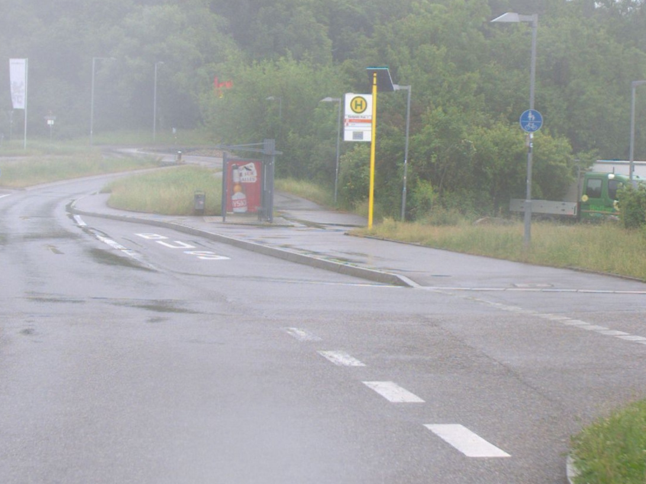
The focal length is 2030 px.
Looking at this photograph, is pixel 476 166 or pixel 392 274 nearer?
pixel 392 274

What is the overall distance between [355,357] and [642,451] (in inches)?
324

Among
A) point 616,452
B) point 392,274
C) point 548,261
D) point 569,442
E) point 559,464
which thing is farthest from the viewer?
point 548,261

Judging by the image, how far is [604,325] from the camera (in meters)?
22.1

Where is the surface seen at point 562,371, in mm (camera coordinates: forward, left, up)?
(17060, -2003, -1083)

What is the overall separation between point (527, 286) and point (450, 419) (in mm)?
16515

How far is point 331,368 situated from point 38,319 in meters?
6.25

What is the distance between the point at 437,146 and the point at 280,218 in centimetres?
591

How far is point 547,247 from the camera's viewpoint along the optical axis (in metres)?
37.1

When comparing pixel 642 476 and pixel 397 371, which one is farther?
pixel 397 371

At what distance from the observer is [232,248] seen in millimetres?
44363

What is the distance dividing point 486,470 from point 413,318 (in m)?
12.3

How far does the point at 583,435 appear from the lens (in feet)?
41.9

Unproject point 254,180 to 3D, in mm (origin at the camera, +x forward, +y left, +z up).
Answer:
(68931, 2306, 2088)

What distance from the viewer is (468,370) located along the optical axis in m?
17.2

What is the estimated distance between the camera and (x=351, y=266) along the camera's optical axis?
36.1 metres

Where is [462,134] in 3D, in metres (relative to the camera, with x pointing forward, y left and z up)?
(67.65, -4.65, 3.58)

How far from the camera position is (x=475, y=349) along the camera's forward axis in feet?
62.8

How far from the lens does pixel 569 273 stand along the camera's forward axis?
108ft

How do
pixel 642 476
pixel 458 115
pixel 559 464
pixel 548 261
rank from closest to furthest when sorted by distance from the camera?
1. pixel 642 476
2. pixel 559 464
3. pixel 548 261
4. pixel 458 115

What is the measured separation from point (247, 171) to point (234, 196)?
4259 mm

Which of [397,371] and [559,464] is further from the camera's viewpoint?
[397,371]

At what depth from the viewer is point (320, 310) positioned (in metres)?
24.6
